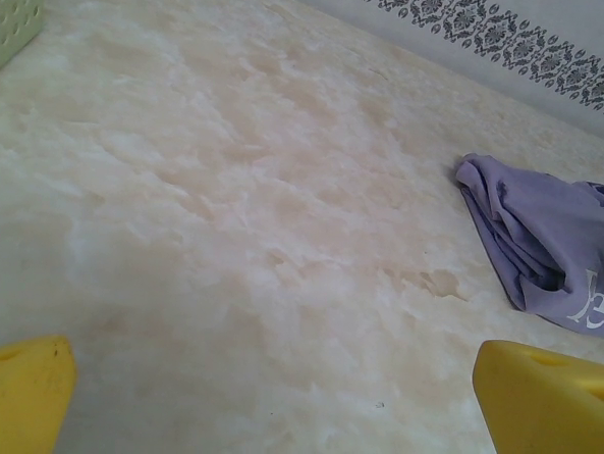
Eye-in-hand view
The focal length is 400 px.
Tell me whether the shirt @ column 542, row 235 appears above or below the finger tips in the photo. The shirt @ column 542, row 235 appears above the finger tips in the photo.
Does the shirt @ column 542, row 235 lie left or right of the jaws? From what I can see, right.
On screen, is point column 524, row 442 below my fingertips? Yes.
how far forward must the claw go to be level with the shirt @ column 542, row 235 23 cm in the pointing direction.
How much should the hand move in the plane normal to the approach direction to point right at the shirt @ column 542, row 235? The gripper should go 23 cm right and 10 cm down.
